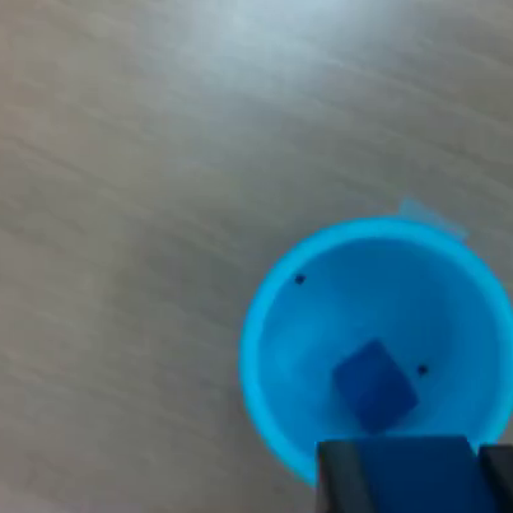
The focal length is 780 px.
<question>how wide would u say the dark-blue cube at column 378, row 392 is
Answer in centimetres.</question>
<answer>2.7 centimeters</answer>
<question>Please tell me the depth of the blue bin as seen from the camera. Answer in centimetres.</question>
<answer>34.1 centimeters</answer>
